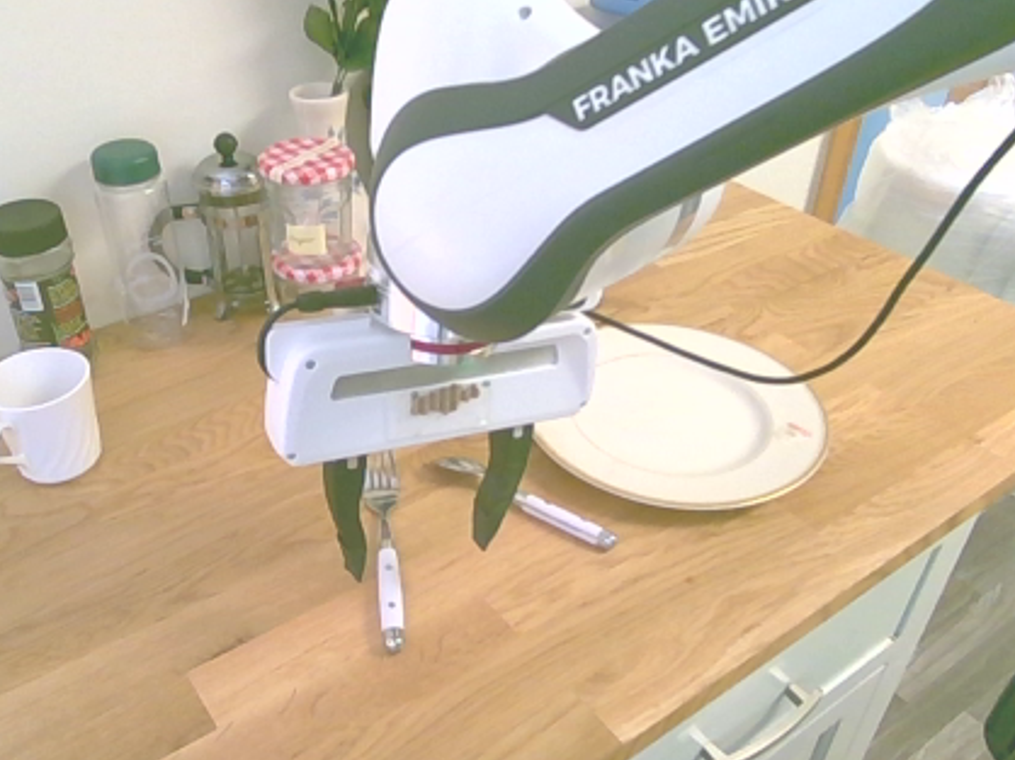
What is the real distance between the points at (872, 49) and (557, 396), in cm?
32.5
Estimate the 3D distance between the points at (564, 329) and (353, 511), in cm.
16.3
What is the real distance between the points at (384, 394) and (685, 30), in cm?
27.8
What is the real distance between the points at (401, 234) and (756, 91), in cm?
13.3
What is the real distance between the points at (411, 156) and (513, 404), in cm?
23.9
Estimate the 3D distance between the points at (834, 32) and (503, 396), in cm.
31.3
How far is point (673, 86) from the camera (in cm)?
29.4
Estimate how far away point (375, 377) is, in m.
0.52
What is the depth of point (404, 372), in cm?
52.5
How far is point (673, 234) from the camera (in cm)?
40.7
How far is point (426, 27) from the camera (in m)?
0.43
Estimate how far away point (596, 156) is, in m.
0.31
